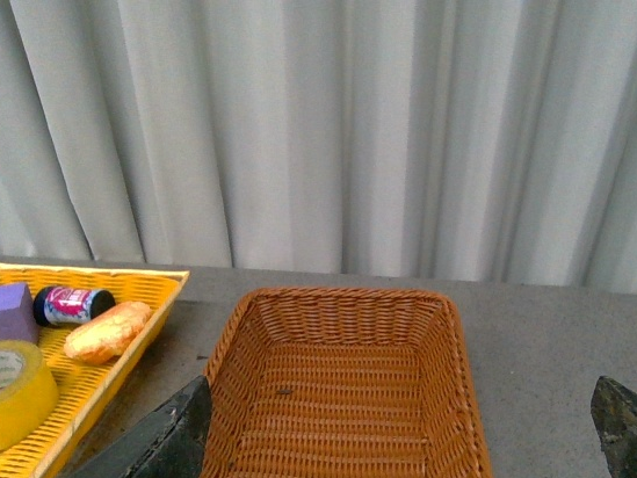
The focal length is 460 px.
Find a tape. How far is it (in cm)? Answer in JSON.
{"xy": [20, 389], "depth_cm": 41.7}
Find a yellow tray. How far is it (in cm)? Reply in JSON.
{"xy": [4, 469], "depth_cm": 39.7}
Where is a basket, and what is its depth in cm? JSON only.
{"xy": [347, 447], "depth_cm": 40.9}
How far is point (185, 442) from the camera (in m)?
0.08
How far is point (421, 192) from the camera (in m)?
0.66
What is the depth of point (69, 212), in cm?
68.9
